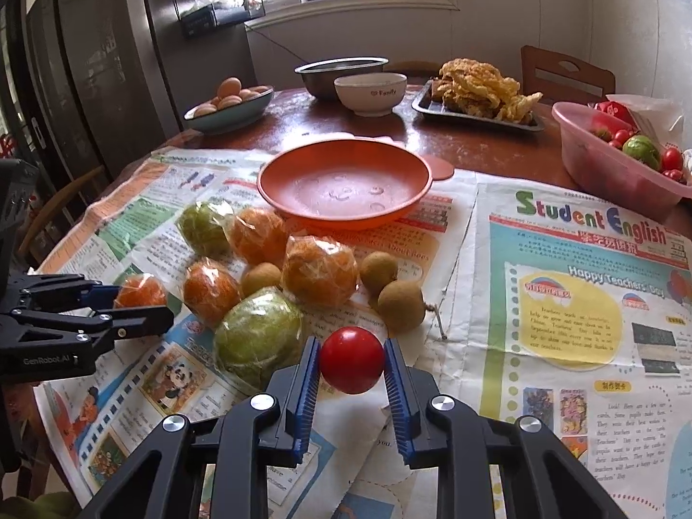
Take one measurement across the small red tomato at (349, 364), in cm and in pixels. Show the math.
Actual size ≈ 2.6 cm
Endpoints: (336, 389), (367, 330)
Size in the image = √((367 − 336)² + (389 − 330)²) = 67 px
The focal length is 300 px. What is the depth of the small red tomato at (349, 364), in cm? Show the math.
Depth = focal length × actual size / size in the image = 300 × 2.6 / 67 = 11.6 cm
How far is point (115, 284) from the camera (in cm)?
21.1
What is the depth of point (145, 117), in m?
0.664
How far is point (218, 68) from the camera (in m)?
0.835
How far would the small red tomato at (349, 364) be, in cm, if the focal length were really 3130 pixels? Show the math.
Depth = focal length × actual size / size in the image = 3130 × 2.6 / 67 = 121.5 cm
